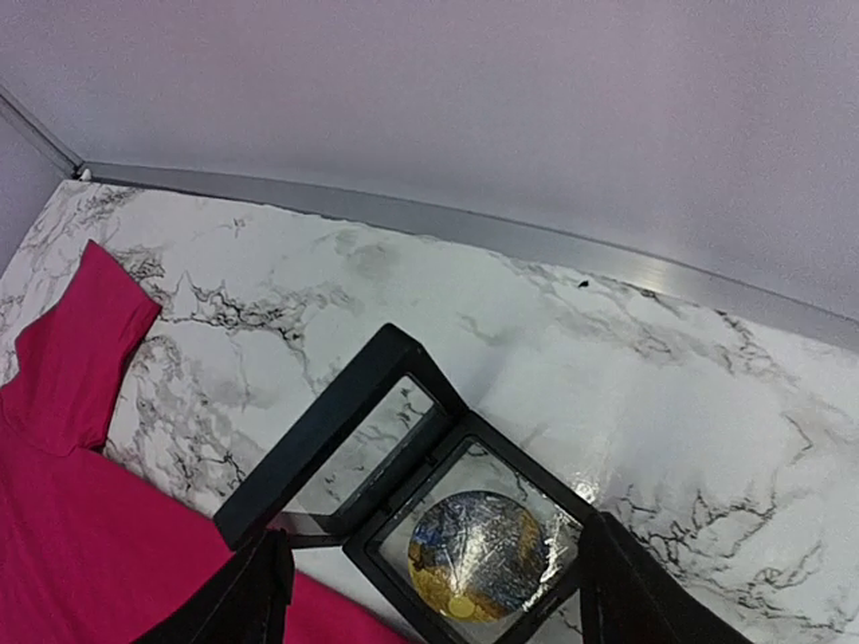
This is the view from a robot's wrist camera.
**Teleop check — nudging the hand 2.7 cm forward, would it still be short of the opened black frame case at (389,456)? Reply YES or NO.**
YES

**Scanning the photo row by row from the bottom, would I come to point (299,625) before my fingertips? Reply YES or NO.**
YES.

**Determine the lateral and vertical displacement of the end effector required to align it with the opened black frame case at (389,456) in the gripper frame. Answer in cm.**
To line the gripper up with the opened black frame case at (389,456) in its own frame, it should move 1.1 cm left and 2.8 cm down.

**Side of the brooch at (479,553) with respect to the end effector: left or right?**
The side of the gripper that the brooch at (479,553) is on is the right.

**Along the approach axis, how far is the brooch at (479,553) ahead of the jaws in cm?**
Looking down the gripper's axis, the fingertips are behind the brooch at (479,553) by 2.5 cm.

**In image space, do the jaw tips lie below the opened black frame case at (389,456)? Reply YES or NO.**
YES.

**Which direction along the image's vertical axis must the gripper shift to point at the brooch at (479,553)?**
For the fingers to point right at the brooch at (479,553), the wrist-cam view says move down.

